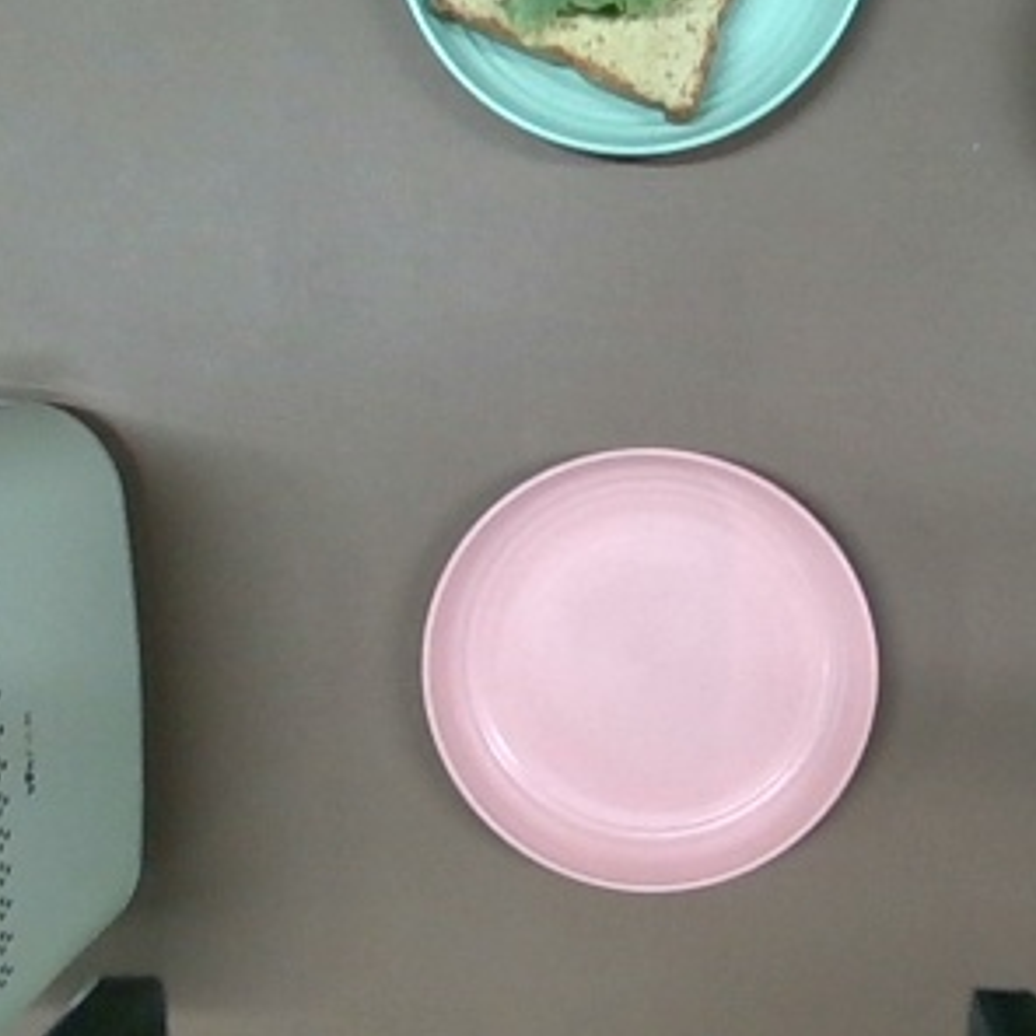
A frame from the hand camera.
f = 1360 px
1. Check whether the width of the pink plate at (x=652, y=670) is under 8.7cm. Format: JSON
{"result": false}
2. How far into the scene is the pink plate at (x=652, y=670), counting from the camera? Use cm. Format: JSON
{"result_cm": 61.5}
